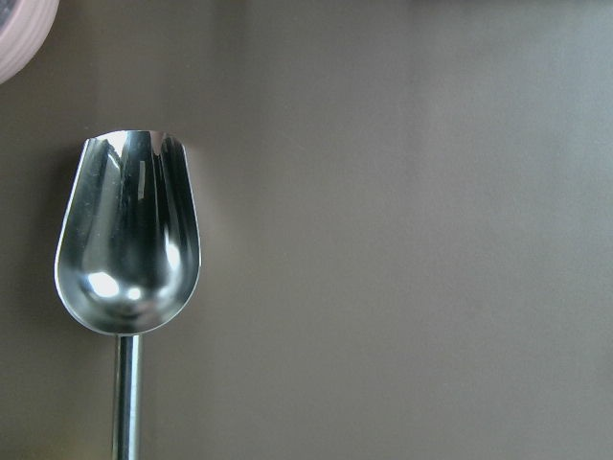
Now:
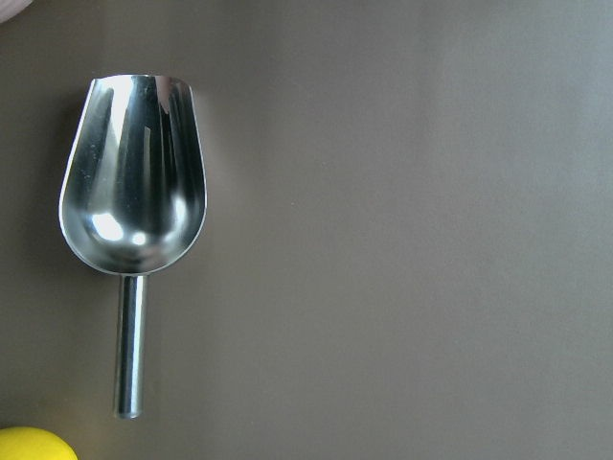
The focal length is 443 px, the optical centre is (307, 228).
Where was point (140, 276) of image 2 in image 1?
[136, 336]
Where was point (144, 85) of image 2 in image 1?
[137, 141]
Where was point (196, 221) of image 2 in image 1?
[191, 276]
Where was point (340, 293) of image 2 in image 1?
[332, 340]
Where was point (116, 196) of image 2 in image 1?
[111, 251]
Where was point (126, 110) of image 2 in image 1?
[120, 165]
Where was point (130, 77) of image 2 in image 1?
[123, 132]
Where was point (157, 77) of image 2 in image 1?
[150, 132]
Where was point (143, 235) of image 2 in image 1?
[138, 289]
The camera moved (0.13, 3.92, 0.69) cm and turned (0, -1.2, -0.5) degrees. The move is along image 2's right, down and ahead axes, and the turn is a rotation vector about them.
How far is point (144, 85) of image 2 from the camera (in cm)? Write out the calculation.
In image 1: (137, 141)
Lens distortion: small
With the camera's turn undone = (137, 141) rotated by (0, 1.2, 0.5) degrees = (148, 140)
Parallax in y = 140 - 85 = 55 px
Pixels from centre = 140 - 228 = -88 px
Depth = (focal length × move down - pixels from centre × move ahead) / parallax = (443 × 3.92 - (-88) × 0.69) / 55 = (1736.56 - (-60.72)) / 55 = 1797.28 / 55 = 32.7 cm
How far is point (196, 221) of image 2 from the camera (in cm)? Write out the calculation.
In image 1: (191, 276)
Lens distortion: small
With the camera's turn undone = (191, 276) rotated by (0, 1.2, 0.5) degrees = (200, 275)
Parallax in y = 275 - 221 = 54 px
Pixels from centre = 275 - 228 = 47 px
Depth = (focal length × move down - pixels from centre × move ahead) / parallax = (443 × 3.92 - 47 × 0.69) / 54 = (1736.56 - 32.43) / 54 = 1704.13 / 54 = 31.6 cm
